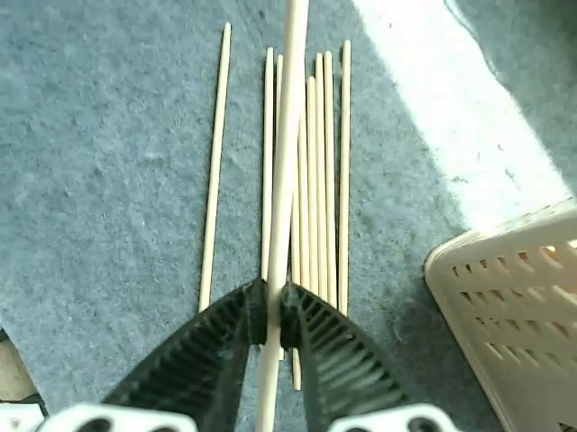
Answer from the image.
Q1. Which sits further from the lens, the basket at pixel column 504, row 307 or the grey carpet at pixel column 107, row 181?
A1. The grey carpet.

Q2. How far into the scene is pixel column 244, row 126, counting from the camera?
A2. Roughly 26.8 centimeters.

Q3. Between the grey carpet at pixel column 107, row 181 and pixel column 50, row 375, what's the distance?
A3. Roughly 11.4 centimeters.

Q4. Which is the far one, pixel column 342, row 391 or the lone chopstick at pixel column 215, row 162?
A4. The lone chopstick at pixel column 215, row 162.

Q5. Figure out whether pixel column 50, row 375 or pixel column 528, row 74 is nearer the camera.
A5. Pixel column 50, row 375.

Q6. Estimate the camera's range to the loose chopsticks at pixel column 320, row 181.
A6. Roughly 26.3 centimeters.

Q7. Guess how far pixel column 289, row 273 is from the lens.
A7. Roughly 25.2 centimeters.

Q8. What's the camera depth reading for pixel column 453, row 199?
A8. Roughly 27.6 centimeters.

